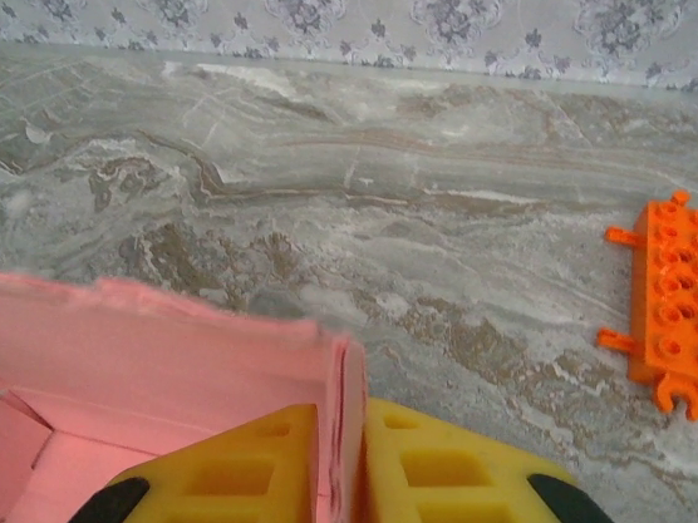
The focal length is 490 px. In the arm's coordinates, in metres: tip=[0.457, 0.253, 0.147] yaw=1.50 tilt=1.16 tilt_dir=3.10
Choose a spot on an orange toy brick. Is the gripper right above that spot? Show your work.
Orange toy brick: at (672, 302)
Where the gripper would land: below the picture
Offset right in the picture ≈ 0.142 m
Offset up in the picture ≈ 0.084 m
Picture right, in the arm's axes = (cos(yaw), sin(yaw)) = (cos(1.50), sin(1.50)) = (0.071, 0.997)
Picture up, in the arm's axes = (-sin(yaw), cos(yaw)) = (-0.997, 0.071)
Move = offset right × picture right + offset up × picture up = 0.142 × (0.071, 0.997) + 0.084 × (-0.997, 0.071) = (-0.074, 0.148) m
Goal = tip + move = (0.457, 0.253) + (-0.074, 0.148) = (0.383, 0.401) m
Distance to move = √((-0.074)² + 0.148²) = 0.165 m
Lined up (within 0.02 m)? 0.165 ≥ 0.02, so no
